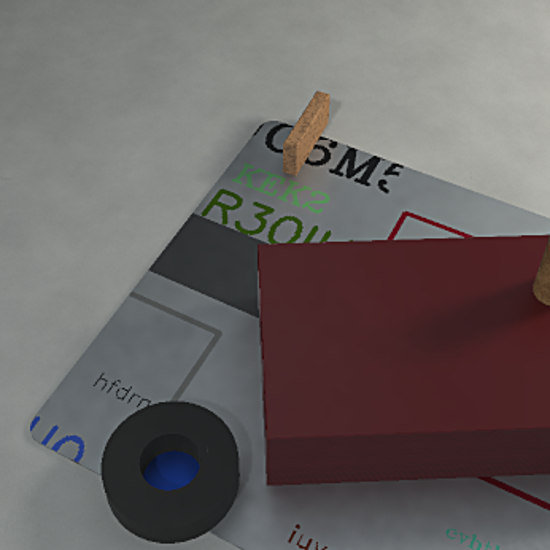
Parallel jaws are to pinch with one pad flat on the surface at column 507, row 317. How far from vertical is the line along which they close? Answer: 0°
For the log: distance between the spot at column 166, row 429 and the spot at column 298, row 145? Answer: 22.1 cm
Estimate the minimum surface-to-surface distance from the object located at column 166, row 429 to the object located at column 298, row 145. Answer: 19.9 cm
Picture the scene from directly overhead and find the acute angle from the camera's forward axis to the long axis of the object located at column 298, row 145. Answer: 24°
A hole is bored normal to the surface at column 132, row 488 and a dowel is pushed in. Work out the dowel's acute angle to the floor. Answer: 90°
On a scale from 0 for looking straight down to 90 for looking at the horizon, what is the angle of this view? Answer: 38°
